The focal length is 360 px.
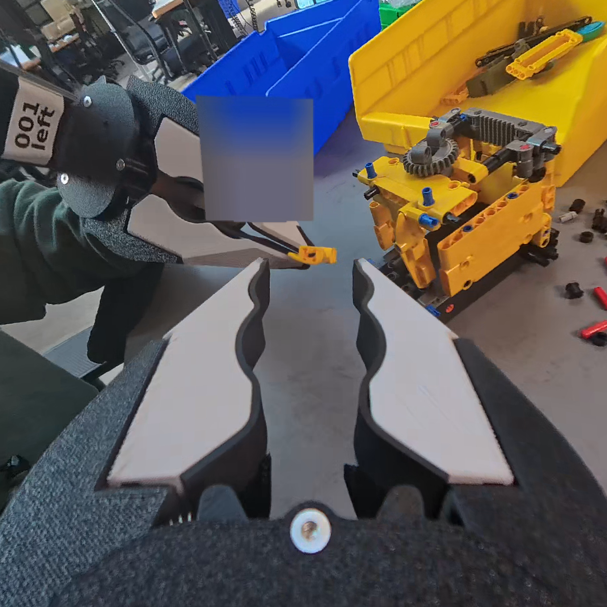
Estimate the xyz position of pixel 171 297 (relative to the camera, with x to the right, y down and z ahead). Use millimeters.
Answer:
(-140, -7, 392)

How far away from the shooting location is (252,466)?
2.98 inches

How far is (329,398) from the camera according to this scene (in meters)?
0.244

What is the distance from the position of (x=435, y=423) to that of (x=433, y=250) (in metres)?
0.175

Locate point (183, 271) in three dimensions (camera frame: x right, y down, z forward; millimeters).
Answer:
(-135, -38, 415)

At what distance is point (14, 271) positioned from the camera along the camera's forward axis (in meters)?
0.359

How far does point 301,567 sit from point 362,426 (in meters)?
0.030

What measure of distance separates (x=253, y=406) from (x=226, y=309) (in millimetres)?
37

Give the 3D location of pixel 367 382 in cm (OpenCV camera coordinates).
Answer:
(1.5, 1.8, 8.1)

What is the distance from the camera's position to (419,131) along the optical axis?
0.315 meters

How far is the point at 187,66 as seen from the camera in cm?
280.5

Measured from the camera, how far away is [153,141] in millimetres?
188

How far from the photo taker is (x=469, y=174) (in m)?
0.182

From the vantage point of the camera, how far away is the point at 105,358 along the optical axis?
1.252ft

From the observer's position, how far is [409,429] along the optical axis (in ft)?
0.230

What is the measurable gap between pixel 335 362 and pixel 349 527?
208mm
